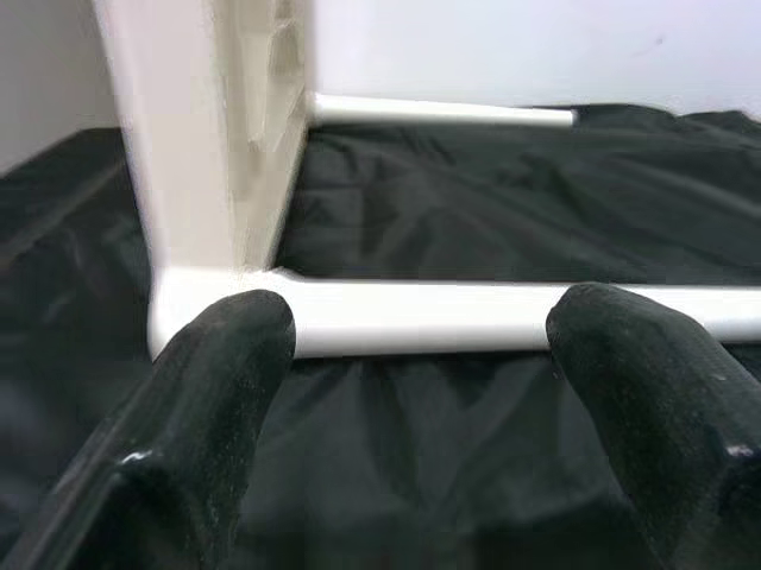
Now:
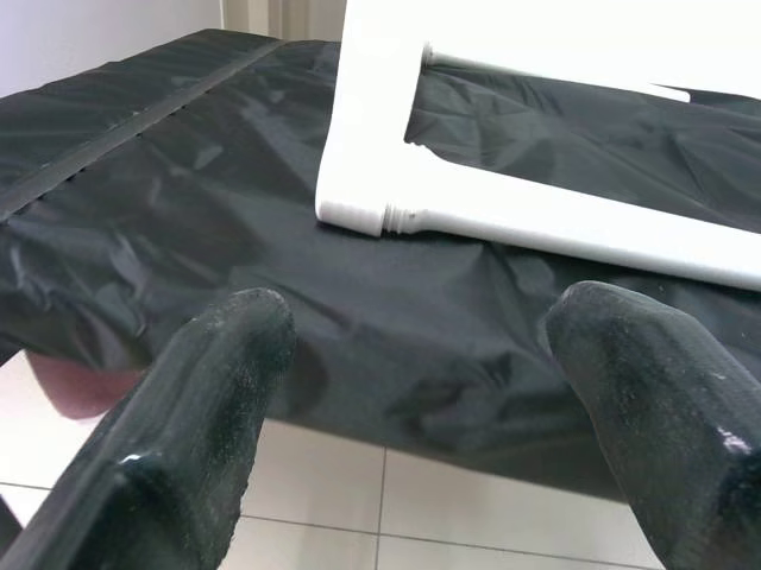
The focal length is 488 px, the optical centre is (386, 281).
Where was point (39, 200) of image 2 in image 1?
out of view
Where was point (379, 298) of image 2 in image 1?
hidden
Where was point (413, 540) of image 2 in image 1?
out of view
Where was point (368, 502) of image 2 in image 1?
out of view
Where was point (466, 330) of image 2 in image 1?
[347, 481]
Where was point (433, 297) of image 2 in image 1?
[308, 445]
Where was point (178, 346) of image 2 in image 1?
on the gripper
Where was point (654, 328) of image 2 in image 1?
on the gripper
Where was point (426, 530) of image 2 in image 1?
out of view
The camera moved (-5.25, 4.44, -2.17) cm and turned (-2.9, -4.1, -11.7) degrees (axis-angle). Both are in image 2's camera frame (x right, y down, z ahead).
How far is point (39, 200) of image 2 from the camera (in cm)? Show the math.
In image 1: out of view, so can't triangulate
Estimated depth ~ 24.7 cm
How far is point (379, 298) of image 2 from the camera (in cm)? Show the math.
In image 1: hidden, so can't triangulate
Estimated depth ~ 22.2 cm
